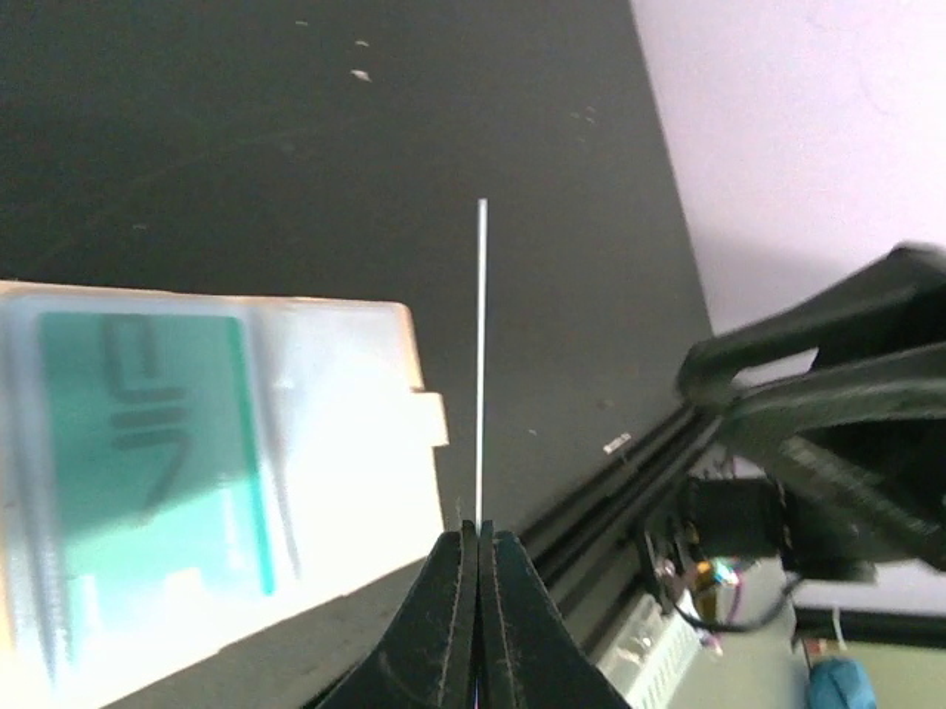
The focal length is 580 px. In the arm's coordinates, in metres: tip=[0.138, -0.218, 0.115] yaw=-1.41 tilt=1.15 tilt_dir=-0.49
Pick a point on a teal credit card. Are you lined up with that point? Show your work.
Teal credit card: at (150, 392)
Where the gripper would land if lowered straight down: (179, 563)
Error right in the image ~ -0.017 m
Error up in the image ~ 0.042 m
Image right, in the arm's axes = (cos(yaw), sin(yaw)) = (cos(-1.41), sin(-1.41)) = (0.160, -0.987)
Image up, in the arm's axes = (-sin(yaw), cos(yaw)) = (0.987, 0.160)
Move = error right * image right + error up * image up = -0.017 * (0.160, -0.987) + 0.042 * (0.987, 0.160) = (0.039, 0.023) m
New position = tip + move = (0.138, -0.218) + (0.039, 0.023) = (0.177, -0.195) m
Length of the move = sqrt(0.039**2 + 0.023**2) = 0.045 m
Lined up (within 0.02 m)? 0.045 >= 0.02, so no
